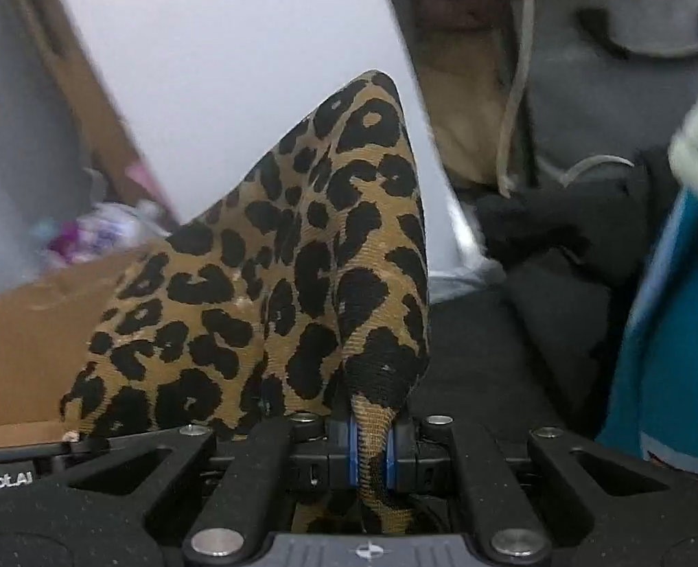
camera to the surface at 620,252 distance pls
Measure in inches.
14.7 in
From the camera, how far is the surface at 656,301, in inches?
6.2 in
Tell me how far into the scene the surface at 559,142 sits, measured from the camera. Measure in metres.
0.529 m
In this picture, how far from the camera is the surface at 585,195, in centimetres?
38.1 cm
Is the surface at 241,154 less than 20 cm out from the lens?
nope
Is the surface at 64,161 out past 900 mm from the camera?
nope
